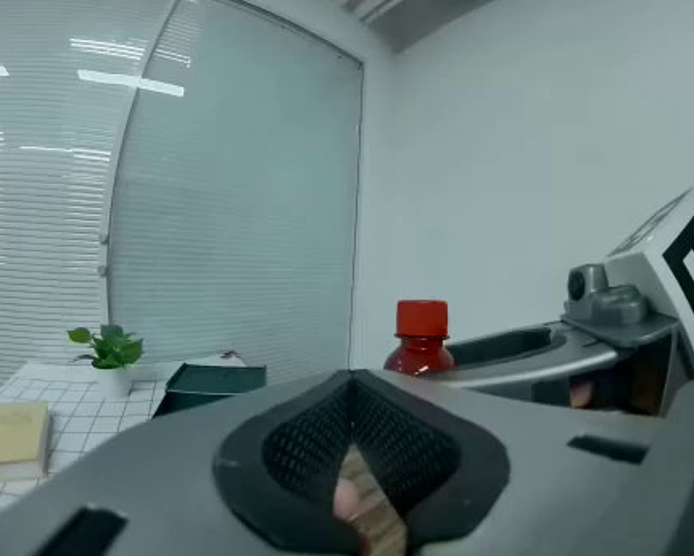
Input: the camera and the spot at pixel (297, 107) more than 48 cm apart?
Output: yep
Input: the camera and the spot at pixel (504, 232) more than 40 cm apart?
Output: yep
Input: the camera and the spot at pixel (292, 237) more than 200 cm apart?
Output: nope
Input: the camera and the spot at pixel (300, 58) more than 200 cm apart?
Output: nope
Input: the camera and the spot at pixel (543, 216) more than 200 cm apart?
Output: nope
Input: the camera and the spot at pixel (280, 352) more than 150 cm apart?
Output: nope
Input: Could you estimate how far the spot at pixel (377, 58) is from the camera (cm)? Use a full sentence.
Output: The distance from the camera to the spot at pixel (377, 58) is 123.6 cm.
